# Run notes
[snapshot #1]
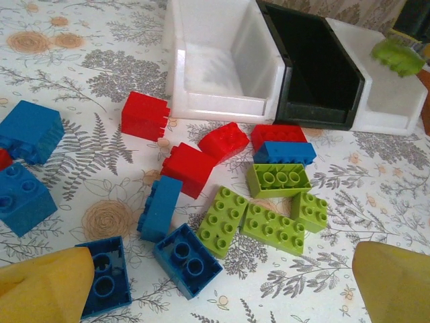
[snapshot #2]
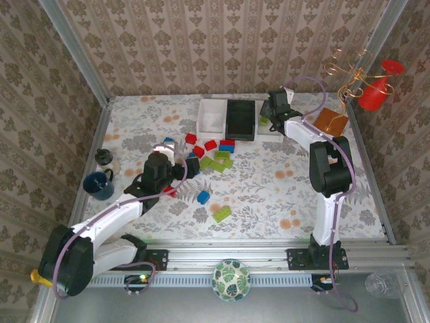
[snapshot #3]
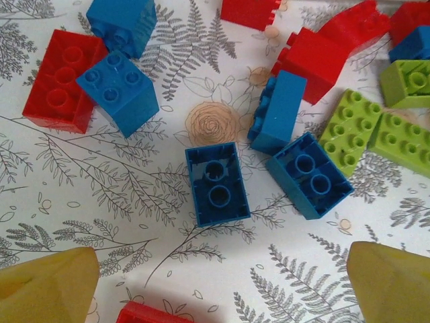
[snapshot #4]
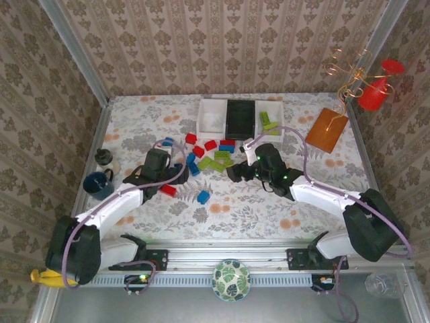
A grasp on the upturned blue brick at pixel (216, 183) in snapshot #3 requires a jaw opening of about 3.1 cm.
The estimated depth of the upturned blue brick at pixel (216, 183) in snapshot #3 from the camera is 16.3 cm.
